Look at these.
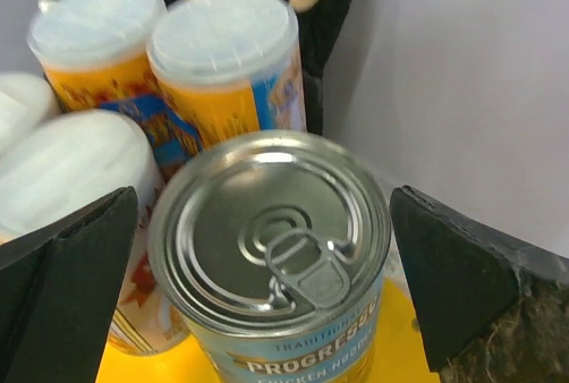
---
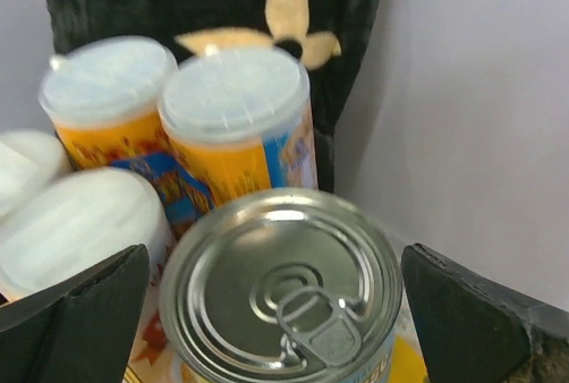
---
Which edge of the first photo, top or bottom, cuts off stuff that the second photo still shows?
top
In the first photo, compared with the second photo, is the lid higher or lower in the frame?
higher
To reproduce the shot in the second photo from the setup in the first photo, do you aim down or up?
up
